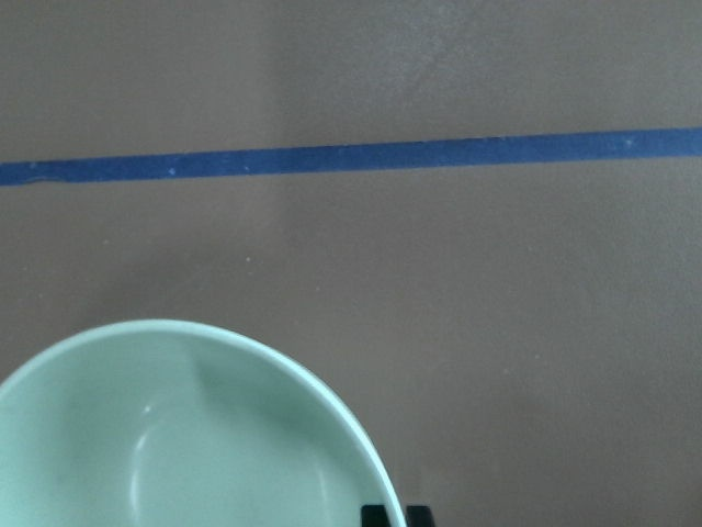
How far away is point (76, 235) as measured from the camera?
0.658 ft

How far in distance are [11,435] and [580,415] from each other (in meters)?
0.188

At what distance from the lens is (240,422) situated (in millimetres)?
183

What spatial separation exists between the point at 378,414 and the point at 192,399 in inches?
2.66

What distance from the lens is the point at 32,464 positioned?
0.166m

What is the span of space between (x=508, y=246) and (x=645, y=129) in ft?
0.204

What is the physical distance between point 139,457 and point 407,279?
11.7 centimetres

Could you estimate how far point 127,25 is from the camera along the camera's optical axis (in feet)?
0.670

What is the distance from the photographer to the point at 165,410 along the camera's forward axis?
0.604ft

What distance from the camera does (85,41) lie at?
0.677 feet

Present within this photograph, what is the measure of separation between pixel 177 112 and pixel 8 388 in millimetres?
114

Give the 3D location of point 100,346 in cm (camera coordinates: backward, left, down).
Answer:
(-17.1, 8.5, 2.8)

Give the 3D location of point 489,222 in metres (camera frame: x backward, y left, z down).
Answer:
(-0.181, -0.049, -0.014)

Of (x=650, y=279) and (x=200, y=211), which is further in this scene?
(x=200, y=211)

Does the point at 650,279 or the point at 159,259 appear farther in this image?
the point at 159,259

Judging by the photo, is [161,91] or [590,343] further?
[161,91]

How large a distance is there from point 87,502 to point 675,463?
0.200 meters

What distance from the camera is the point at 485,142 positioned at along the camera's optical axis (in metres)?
0.183

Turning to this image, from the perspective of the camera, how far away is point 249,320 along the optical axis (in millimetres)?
189

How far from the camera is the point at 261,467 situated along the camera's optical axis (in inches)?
7.16

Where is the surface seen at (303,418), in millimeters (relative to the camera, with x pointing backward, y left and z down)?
(-182, 18, 56)
